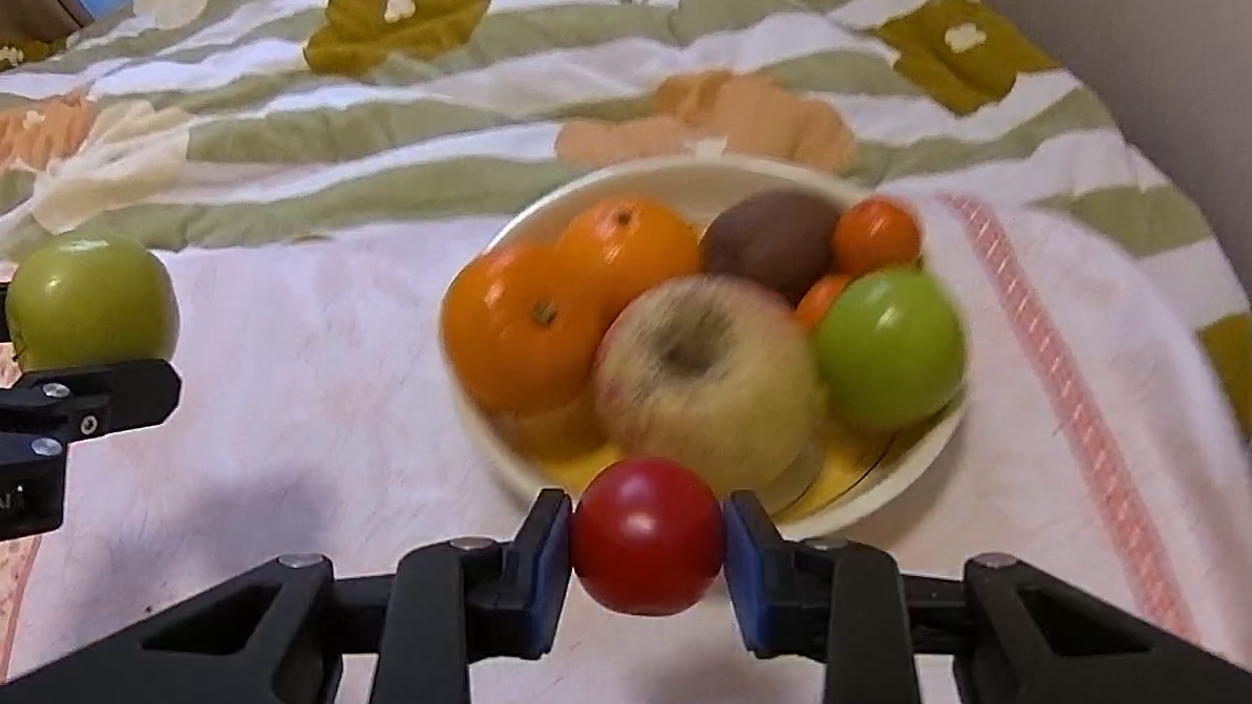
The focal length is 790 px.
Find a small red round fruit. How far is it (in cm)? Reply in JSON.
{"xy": [646, 536], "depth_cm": 12.9}
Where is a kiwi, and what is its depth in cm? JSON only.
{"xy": [772, 246], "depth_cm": 31.2}
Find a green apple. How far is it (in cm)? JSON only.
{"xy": [888, 345], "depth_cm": 24.1}
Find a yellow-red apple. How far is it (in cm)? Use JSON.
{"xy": [709, 377], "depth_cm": 23.5}
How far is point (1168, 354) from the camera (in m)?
0.280
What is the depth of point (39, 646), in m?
0.230
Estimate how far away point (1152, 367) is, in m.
0.285
